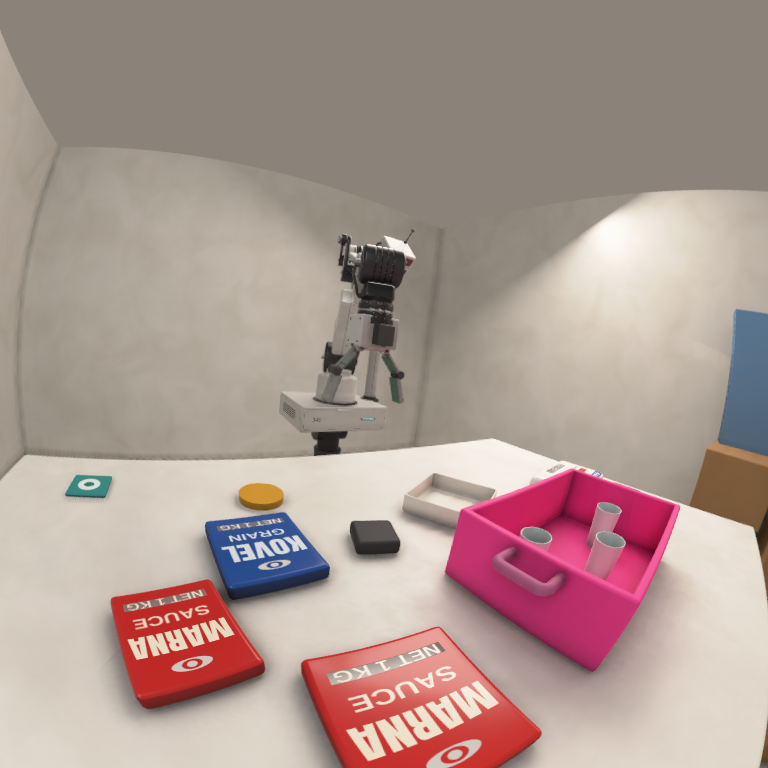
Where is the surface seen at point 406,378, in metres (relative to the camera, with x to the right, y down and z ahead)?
(0.243, -0.059, 3.544)

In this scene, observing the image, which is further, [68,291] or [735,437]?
[68,291]

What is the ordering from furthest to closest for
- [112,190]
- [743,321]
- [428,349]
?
[428,349], [112,190], [743,321]

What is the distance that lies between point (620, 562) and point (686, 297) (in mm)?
2018

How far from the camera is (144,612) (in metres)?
0.245

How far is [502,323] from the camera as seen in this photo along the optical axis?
279.1cm

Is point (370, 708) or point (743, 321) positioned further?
point (743, 321)

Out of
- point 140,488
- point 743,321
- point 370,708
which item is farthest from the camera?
point 743,321

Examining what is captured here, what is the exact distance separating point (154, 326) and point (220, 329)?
0.558 metres

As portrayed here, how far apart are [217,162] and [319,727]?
318.7 cm

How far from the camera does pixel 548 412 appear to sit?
2384mm

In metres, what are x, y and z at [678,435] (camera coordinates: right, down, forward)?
(1.897, 0.332, 1.504)

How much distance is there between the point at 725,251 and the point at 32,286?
4920 mm

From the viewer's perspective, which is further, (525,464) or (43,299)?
(43,299)

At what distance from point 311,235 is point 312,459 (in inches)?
93.55

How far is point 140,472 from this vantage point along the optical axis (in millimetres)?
624

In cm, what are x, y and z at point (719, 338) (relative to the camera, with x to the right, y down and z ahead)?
(208.5, -28.3, 127.0)

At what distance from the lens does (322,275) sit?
9.264 feet

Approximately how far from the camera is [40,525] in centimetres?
30.9

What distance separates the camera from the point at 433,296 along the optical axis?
11.700ft

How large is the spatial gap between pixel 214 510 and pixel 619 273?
264.0 centimetres

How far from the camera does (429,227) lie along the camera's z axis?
11.088 feet

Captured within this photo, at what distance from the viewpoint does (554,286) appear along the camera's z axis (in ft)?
7.684
